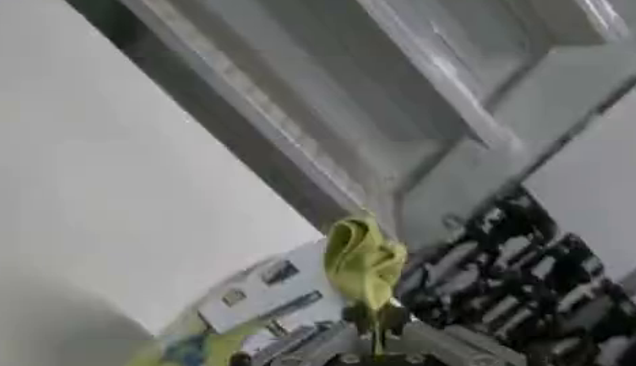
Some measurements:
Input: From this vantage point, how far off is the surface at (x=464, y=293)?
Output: Somewhere near 1.205 m.
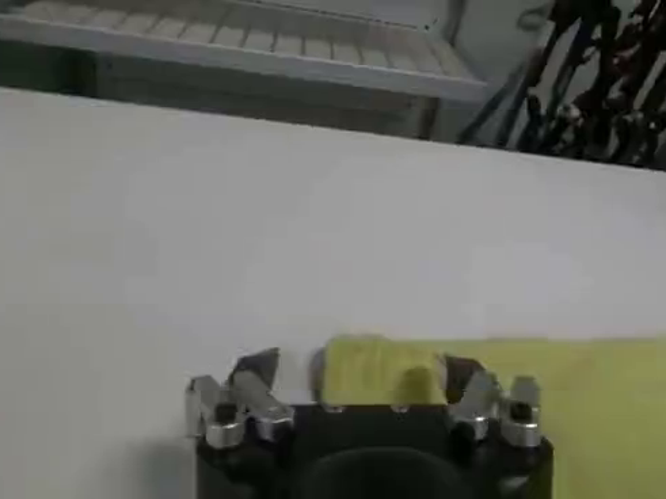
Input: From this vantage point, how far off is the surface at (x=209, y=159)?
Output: Somewhere near 0.376 m.
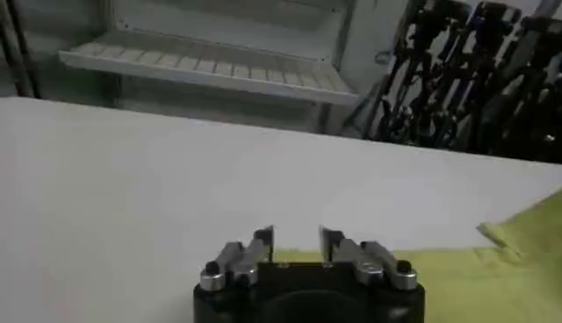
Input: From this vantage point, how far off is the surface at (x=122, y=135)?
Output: Somewhere near 0.416 m.
